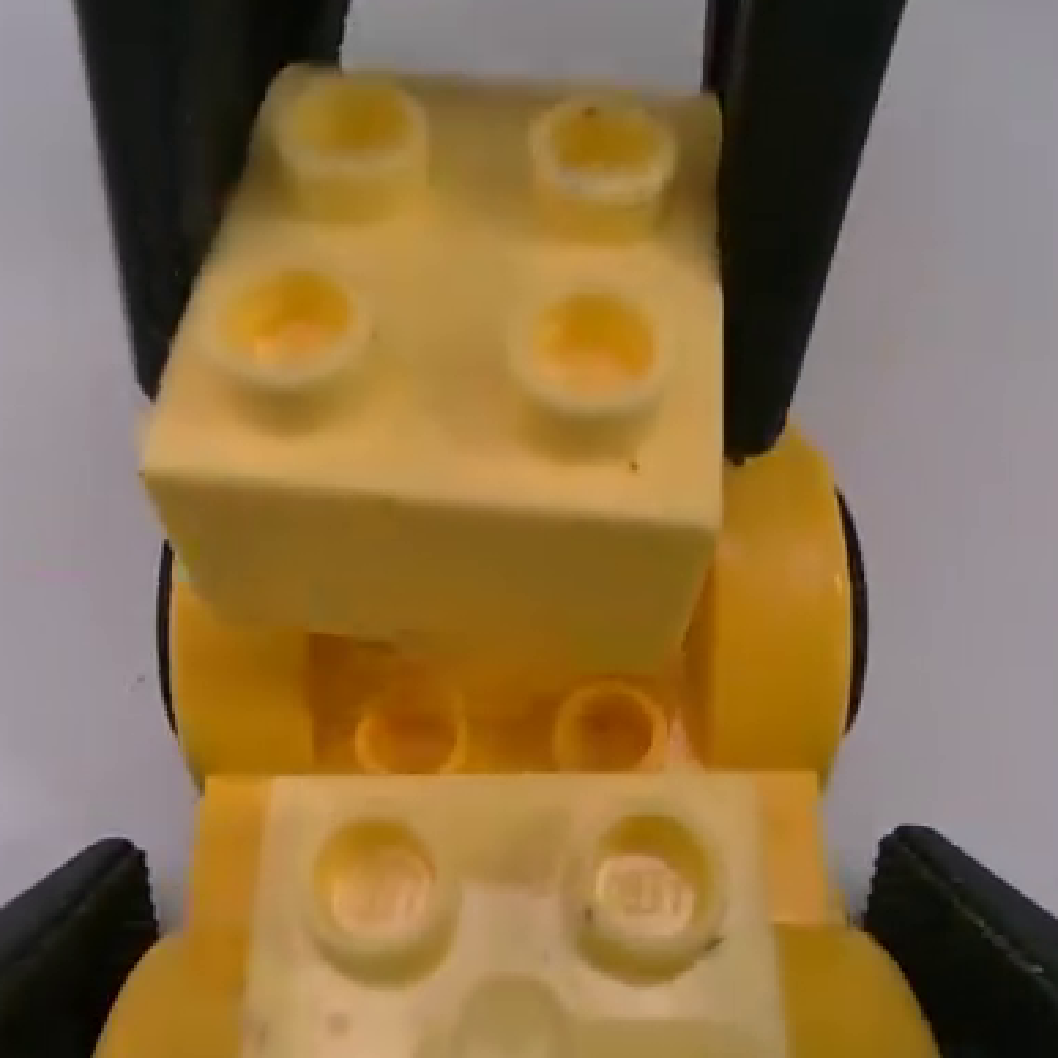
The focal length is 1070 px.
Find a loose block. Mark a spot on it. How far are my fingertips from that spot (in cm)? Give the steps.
Where the fingertips would meet: pixel (512, 892), depth ~ 9.5 cm
Loose block: pixel (441, 438), depth ~ 6.1 cm
Forward = object depth - fingertip depth = 6.1 - 9.5 = -3.4 cm
Right of the fingertips ~ -0.4 cm
Down from the fingertips ~ -3.8 cm
Straight-line distance = sqrt(forward**2 + right**2 + down**2) = sqrt((-3.4)**2 + (-0.4)**2 + (-3.8)**2) = 5.1 cm
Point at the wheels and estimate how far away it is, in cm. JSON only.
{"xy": [788, 616], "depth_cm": 7.9}
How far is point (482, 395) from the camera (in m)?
0.062
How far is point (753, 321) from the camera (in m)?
0.068
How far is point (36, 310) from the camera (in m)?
0.146
